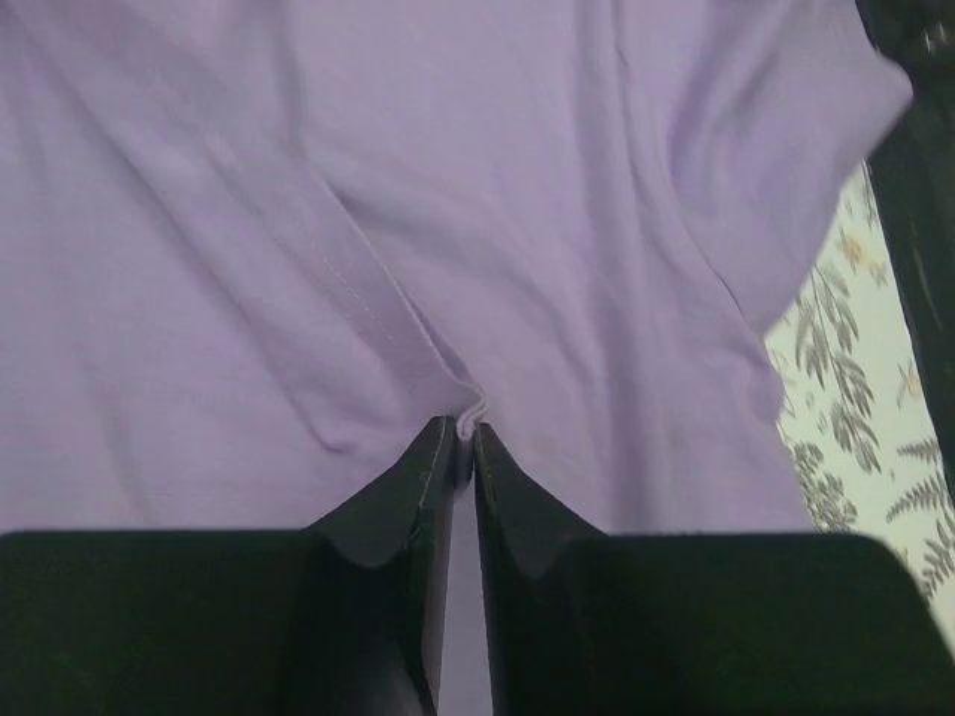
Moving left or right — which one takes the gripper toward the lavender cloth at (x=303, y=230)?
left
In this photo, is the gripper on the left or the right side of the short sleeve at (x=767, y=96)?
left
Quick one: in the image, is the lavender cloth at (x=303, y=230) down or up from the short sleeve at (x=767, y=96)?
down
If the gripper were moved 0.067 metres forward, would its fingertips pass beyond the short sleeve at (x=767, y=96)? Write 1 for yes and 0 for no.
0
